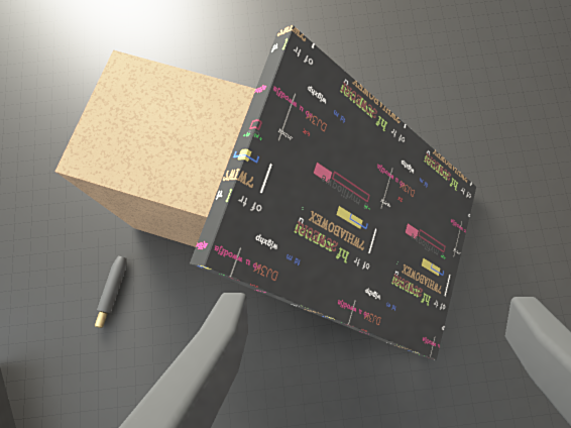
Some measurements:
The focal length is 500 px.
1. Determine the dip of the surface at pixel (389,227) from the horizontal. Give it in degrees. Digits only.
44
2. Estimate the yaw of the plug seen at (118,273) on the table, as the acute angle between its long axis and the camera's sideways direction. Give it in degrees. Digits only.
76
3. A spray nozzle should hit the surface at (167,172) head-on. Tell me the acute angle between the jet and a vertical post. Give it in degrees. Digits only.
0
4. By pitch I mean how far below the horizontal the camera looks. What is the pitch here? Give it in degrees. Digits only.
73
